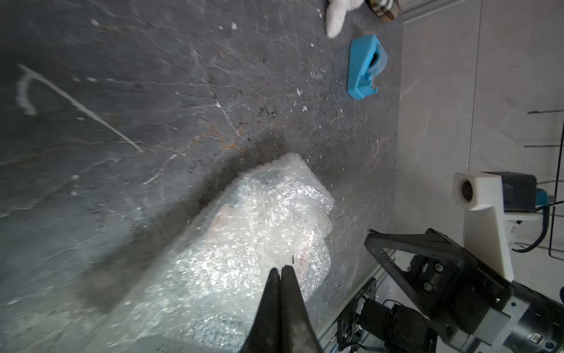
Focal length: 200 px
Input: how much distance between gripper fingers and the bubble wrap located at column 244, row 244
Output: Approx. 3.5 inches.
